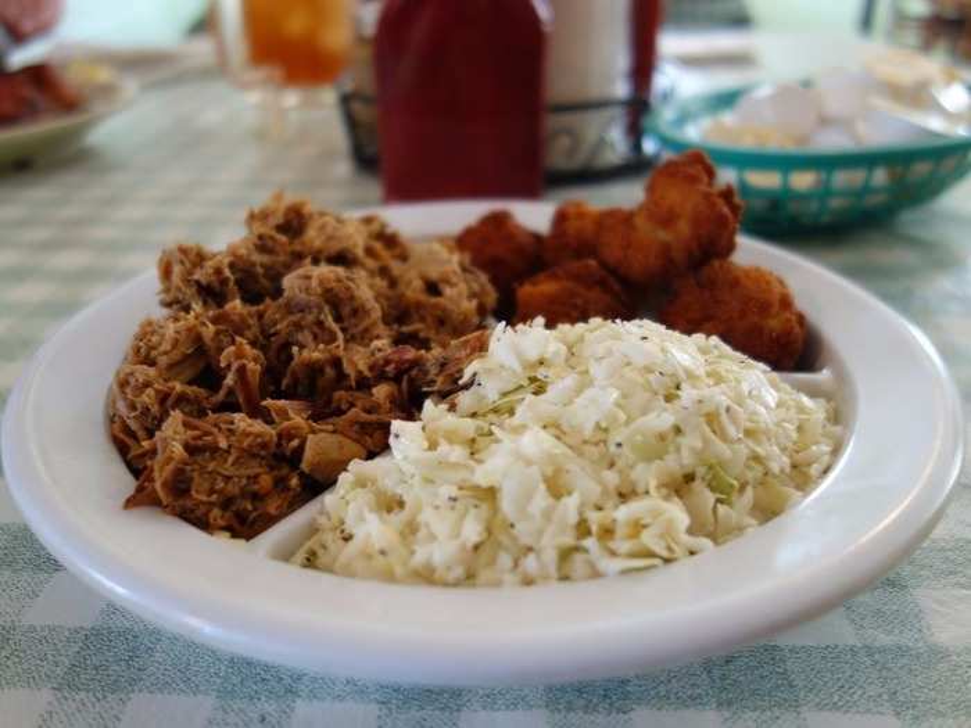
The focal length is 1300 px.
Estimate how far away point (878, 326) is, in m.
0.360
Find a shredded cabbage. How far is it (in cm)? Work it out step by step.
Pixel: (576, 461)
Endpoints: (297, 552), (830, 406)
Apparent size = √((830 − 297)² + (552 − 406)²) = 553 px
True size ≈ 12.5 cm
Distance from the camera = focal length × true size ÷ apparent size = 1300 × 12.5 ÷ 553 = 29.4 cm
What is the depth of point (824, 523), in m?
0.280
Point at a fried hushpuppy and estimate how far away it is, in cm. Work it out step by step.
Pixel: (740, 311)
Endpoints: (674, 287), (805, 336)
Apparent size = √((805 − 674)² + (336 − 287)²) = 140 px
True size ≈ 4.0 cm
Distance from the camera = focal length × true size ÷ apparent size = 1300 × 4.0 ÷ 140 = 37.1 cm
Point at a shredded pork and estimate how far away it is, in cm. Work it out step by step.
Pixel: (287, 362)
Endpoints: (129, 465), (457, 251)
Apparent size = √((457 − 129)² + (465 − 251)²) = 392 px
True size ≈ 10.1 cm
Distance from the camera = focal length × true size ÷ apparent size = 1300 × 10.1 ÷ 392 = 33.5 cm
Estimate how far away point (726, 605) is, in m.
0.259
